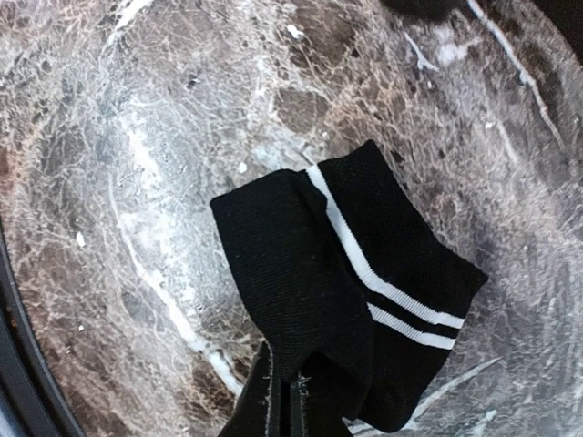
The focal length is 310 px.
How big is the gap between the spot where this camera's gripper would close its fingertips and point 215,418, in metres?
0.034

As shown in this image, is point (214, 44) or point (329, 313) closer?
point (329, 313)

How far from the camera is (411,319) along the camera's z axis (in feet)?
0.312

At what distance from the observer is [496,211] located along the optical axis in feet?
0.323

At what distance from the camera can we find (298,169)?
0.317ft

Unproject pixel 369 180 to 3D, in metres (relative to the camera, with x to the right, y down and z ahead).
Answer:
(0.026, -0.011, 0.092)

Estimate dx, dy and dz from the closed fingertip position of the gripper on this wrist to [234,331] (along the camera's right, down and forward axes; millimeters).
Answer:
(-16, -14, 4)

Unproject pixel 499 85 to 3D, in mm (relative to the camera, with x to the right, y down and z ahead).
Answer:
(88, -54, 98)

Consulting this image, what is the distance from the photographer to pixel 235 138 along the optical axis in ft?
0.315

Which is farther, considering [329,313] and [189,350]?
[189,350]

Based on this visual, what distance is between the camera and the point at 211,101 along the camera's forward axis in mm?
96

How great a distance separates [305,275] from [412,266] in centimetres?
4.2

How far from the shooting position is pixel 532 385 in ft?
0.331

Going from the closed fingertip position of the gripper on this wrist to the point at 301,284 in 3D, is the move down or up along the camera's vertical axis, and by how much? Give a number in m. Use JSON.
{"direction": "up", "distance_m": 0.036}

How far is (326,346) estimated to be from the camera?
0.242 feet

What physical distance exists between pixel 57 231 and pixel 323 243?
0.095 metres

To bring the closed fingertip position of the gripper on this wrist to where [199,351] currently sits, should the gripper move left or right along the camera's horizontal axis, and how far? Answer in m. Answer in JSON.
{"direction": "left", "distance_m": 0.029}

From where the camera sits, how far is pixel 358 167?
9.3cm

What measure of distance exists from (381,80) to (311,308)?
7.8cm

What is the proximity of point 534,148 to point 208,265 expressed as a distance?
0.136 meters

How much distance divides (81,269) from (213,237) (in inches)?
2.06

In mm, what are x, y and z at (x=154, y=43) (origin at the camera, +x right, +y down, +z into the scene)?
(-47, -63, 95)

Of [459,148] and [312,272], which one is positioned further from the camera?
[459,148]

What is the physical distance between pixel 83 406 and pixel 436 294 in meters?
0.146

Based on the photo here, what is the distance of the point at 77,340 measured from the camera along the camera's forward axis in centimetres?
9.6
